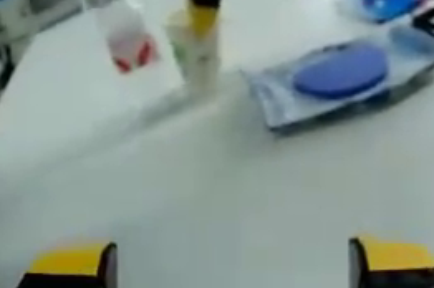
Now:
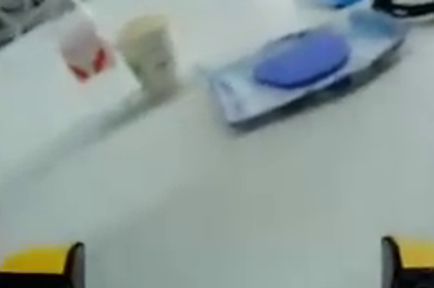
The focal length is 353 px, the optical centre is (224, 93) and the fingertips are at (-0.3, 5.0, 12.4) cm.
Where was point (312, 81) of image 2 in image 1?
[351, 93]
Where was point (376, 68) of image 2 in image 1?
[413, 86]
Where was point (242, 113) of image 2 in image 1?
[281, 118]
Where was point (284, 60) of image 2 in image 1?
[324, 70]
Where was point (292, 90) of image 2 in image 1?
[331, 100]
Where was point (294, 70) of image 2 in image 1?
[333, 80]
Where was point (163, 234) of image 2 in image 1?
[196, 232]
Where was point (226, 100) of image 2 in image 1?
[266, 104]
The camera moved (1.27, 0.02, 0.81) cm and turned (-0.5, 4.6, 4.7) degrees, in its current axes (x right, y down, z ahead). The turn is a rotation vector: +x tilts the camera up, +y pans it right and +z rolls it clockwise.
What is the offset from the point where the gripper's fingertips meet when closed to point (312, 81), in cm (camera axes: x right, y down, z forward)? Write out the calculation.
Match in image 1: (351, 93)
Lens distortion: small
Corrected for the turn = (351, 93) rotated by (0.5, -4.6, -4.7) degrees = (319, 81)
Disparity in x = 319 - 312 = 7 px, too small to triangulate
Depth by eye ≈ 33.0 cm
Right of the camera ≈ 8.4 cm
Down from the camera ≈ -1.2 cm
Offset = (right, down, depth) - fingertips = (8.4, -1.2, 33.0) - (-0.3, 5.0, 12.4) = (8.7, -6.2, 20.6) cm
Would the fingertips close on that exact spot? no
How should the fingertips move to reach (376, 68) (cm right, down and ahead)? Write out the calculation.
Match in image 1: (413, 86)
Lens distortion: too large to triangulate
Depth by eye ≈ 32.9 cm
Right of the camera ≈ 15.3 cm
Down from the camera ≈ -2.5 cm
Offset = (right, down, depth) - fingertips = (15.3, -2.5, 32.9) - (-0.3, 5.0, 12.4) = (15.6, -7.5, 20.5) cm
Would the fingertips close on that exact spot? no
